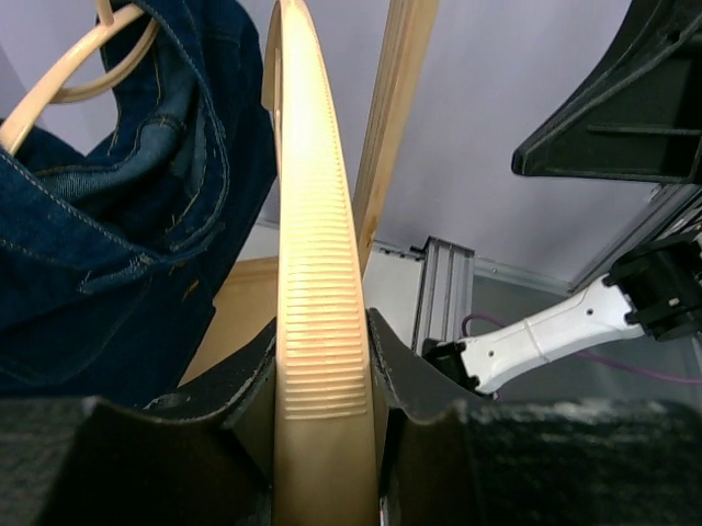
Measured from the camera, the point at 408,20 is 29.7 cm away.
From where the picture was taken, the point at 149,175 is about 29.4 cm away.
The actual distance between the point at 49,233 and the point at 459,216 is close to 67.4 cm.
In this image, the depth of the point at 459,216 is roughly 78.1 cm.
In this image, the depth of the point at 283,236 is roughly 11.0 cm.
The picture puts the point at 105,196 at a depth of 26.0 cm.
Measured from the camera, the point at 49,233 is 20.7 cm away.
